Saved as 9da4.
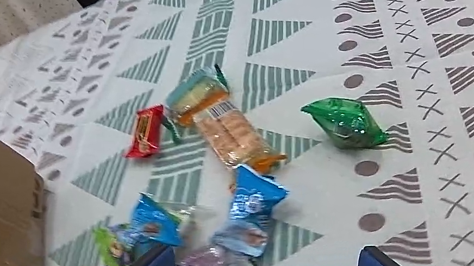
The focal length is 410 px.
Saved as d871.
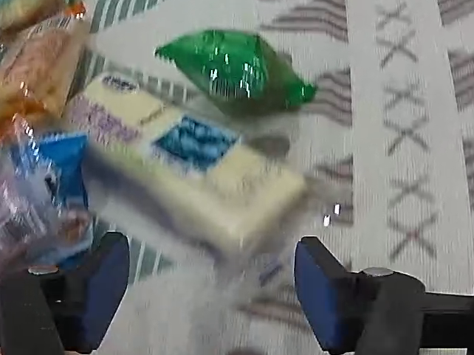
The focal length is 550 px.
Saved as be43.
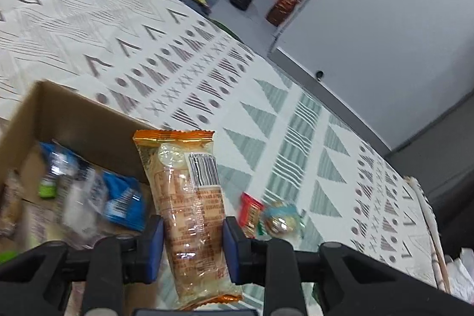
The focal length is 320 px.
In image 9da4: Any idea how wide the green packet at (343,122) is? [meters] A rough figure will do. Approximately 0.04 m.
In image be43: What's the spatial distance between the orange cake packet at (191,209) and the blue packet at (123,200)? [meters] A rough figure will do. ~0.17 m
